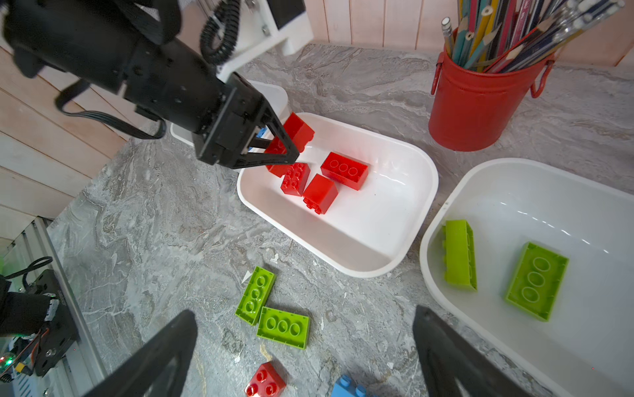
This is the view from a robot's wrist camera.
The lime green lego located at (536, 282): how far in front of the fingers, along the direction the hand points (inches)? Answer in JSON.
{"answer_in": 4.0}
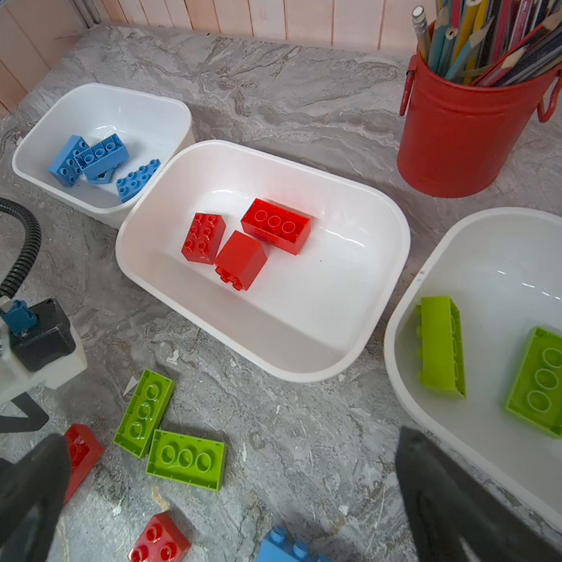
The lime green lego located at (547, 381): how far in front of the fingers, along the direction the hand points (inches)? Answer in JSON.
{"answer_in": 4.5}
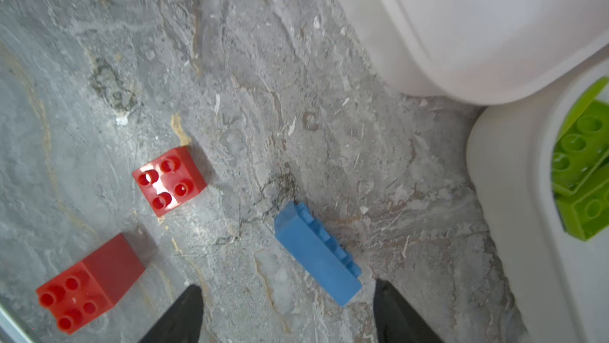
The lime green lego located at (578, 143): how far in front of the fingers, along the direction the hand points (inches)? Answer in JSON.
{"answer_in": 3.6}
